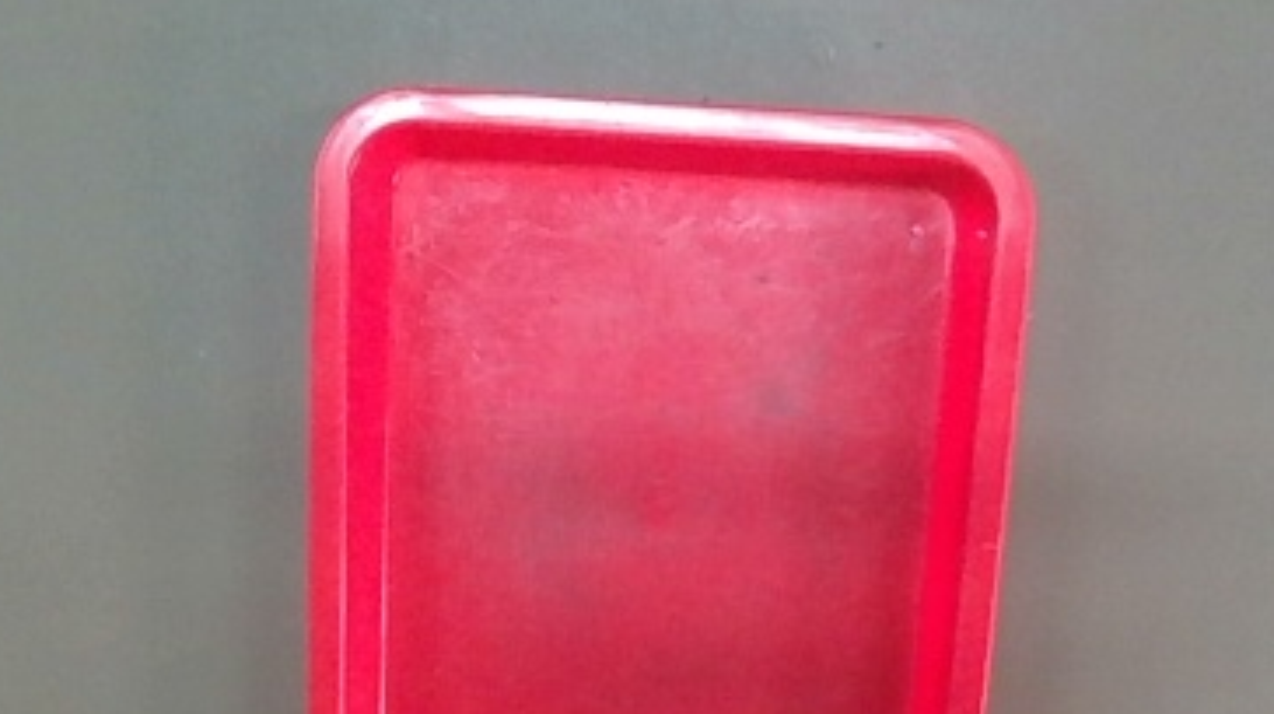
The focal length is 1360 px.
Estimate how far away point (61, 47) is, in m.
0.52
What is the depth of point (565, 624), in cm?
55.1
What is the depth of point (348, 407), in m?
0.51
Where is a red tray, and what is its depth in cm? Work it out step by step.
Location: (663, 369)
Edge pixels: (314, 506), (999, 546)
Size in the image = sqrt((999 - 314)^2 + (546 - 506)^2) = 686 px
Physical size: about 26.2 cm
Distance = focal length * physical size / size in the image = 1360 * 26.2 / 686 = 51.9 cm
